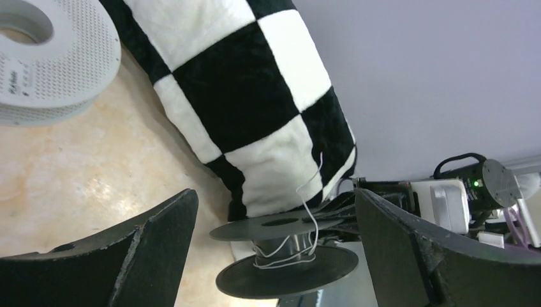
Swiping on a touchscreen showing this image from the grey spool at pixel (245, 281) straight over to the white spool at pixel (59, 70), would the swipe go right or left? left
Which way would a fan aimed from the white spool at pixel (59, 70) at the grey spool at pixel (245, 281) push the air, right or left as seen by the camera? right
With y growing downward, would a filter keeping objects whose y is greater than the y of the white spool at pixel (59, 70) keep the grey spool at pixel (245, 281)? yes
